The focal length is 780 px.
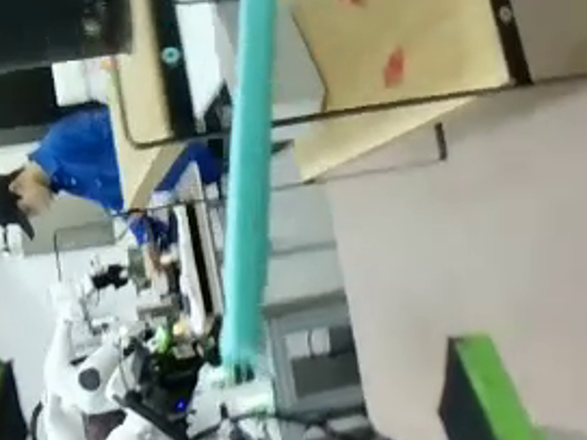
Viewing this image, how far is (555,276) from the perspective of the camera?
66.2cm

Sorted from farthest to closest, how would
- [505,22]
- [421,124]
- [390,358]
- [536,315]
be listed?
[390,358] → [536,315] → [421,124] → [505,22]

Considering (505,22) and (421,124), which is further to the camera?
(421,124)

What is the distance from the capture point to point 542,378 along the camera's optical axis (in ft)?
2.309

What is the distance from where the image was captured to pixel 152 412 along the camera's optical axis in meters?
1.072

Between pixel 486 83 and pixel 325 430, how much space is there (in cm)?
213.3

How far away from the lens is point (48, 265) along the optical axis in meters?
6.027

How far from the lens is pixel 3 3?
0.409 metres

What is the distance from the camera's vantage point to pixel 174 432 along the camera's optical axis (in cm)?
106.8

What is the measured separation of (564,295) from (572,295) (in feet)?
0.049

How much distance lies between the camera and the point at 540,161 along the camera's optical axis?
0.651m

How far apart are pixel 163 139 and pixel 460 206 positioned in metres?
0.518

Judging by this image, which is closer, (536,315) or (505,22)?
(505,22)

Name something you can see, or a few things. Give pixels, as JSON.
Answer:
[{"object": "duster", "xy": [252, 174]}]

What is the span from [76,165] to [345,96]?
2.229 m

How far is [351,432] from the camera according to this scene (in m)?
2.541

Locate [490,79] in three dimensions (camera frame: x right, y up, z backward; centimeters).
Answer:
(10.8, 7.4, -40.9)

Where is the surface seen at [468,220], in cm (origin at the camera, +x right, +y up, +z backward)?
(18.3, -0.2, -80.0)
